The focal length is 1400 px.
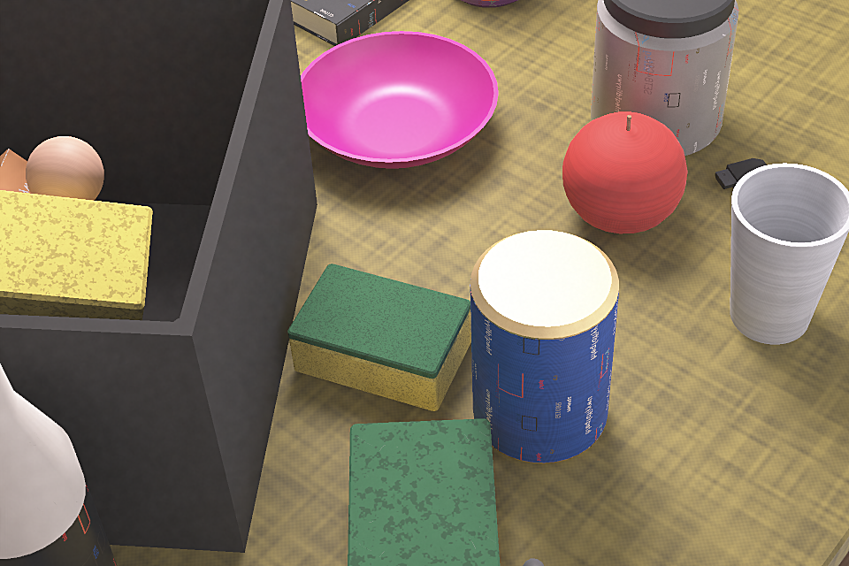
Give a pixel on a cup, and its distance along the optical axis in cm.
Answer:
(777,268), 74.6 cm

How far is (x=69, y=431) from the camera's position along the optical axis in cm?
65.4

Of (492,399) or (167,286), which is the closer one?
(492,399)

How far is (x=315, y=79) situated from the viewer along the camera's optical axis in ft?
3.099

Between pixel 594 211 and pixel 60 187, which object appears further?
pixel 594 211

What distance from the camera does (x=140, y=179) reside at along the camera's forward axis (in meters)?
0.883

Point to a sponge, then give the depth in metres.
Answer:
(381, 336), 0.769 metres

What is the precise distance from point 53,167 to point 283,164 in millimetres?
130

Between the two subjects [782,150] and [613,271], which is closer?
[613,271]

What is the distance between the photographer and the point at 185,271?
85.5cm

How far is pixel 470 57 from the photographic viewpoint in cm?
94.7

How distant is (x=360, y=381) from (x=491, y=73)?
0.258 meters

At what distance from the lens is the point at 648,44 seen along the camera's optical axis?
84.3 centimetres

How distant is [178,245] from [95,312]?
0.202 meters

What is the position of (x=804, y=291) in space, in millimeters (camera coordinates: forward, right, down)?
(761, 207, 5)

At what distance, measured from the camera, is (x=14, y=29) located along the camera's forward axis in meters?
0.804

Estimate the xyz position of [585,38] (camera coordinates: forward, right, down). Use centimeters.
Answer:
(100.4, 11.5, -17.6)

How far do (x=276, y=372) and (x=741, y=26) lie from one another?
0.449 m

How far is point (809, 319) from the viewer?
0.795 metres
